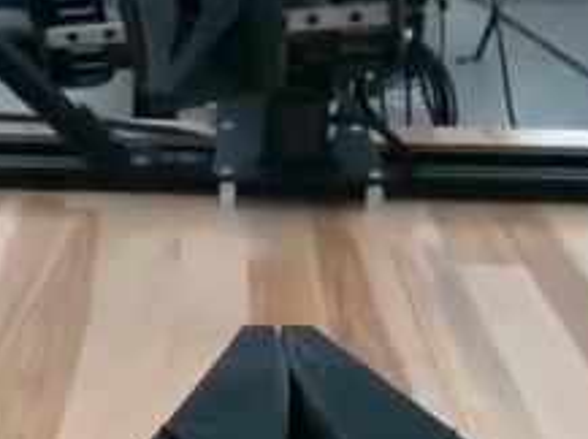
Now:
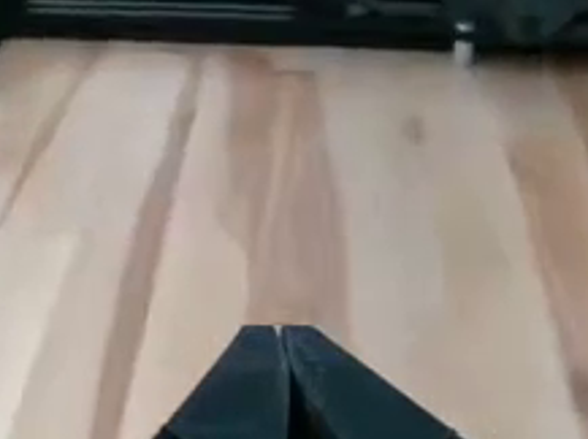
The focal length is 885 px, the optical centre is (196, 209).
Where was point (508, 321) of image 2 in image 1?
hidden
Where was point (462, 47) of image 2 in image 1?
[226, 189]
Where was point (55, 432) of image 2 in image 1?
out of view
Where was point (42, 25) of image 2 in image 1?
out of view
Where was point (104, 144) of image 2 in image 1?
out of view
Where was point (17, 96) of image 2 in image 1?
out of view
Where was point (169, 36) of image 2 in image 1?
out of view
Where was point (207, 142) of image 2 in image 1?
out of view
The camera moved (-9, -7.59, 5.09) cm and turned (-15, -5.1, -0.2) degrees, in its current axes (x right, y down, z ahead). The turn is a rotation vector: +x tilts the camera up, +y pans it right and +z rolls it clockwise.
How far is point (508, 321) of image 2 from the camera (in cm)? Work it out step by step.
Same point in image 1: hidden, so can't triangulate
Depth ≈ 38.6 cm
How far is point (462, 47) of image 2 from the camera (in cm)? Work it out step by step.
Same point in image 1: (226, 189)
Lens distortion: small
With the camera's turn undone = (226, 189) rotated by (15, 5.1, 0.2) degrees = (309, -51)
Disparity in x = 309 − 462 = -153 px
Pixels from centre = 309 − 196 = 113 px
Depth = (focal length × move right − pixels from centre × move ahead) / disparity = (885 × (-9) − 113 × 5.09) / (-153) = (-7965 − 575.17) / (-153) = -8540.17 / (-153) = 55.8 cm
